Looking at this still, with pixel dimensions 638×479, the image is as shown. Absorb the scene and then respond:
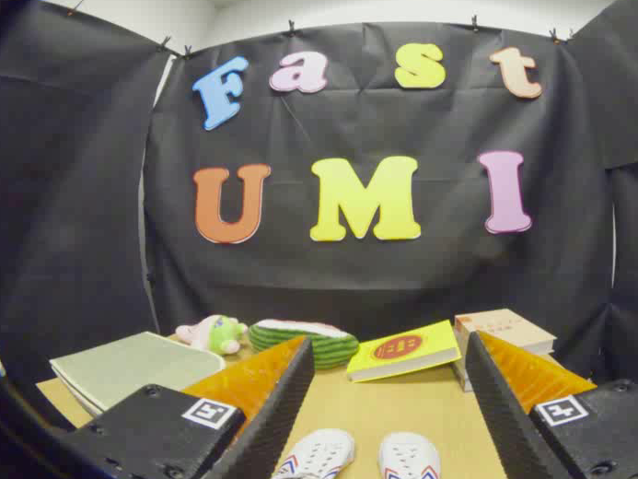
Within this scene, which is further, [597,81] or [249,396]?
[597,81]

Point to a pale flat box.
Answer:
(133, 368)

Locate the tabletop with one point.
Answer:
(377, 416)

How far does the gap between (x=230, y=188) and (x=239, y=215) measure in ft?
0.384

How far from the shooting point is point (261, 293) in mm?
999

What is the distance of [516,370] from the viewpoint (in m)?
0.091

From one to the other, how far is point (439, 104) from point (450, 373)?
3.030ft

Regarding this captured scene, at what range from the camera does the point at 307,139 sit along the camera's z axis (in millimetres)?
944

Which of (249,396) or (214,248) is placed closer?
(249,396)

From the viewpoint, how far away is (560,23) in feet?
2.084

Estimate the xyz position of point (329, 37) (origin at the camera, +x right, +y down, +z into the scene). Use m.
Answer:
(-0.016, -0.909, 0.916)

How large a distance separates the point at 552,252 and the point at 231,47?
1617 millimetres

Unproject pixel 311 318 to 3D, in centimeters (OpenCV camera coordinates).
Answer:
(-3.4, 29.9, 95.8)

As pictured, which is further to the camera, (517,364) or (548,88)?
(548,88)

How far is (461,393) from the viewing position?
19.93 inches

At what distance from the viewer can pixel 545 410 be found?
0.054 meters

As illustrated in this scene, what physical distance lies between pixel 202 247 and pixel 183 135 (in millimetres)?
525

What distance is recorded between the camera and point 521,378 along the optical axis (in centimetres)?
8.4

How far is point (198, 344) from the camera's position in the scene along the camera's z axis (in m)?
0.740
